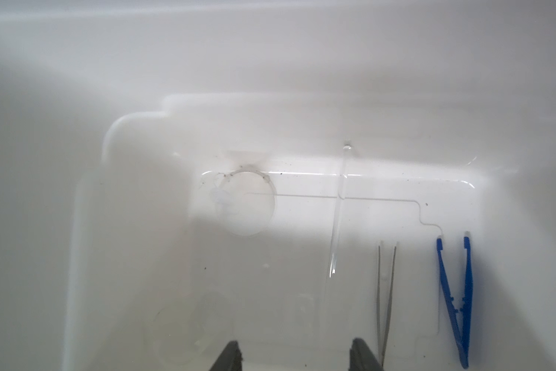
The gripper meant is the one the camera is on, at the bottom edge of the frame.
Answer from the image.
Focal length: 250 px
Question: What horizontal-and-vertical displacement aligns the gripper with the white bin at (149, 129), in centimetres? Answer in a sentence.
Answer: 9.2 cm to the left and 6.0 cm up should do it.

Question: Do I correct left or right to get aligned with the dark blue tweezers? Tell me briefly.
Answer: Looks like right.

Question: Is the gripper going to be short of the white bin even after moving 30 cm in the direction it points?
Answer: no

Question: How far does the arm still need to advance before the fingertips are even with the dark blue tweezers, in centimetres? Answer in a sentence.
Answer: It's 8.9 cm.

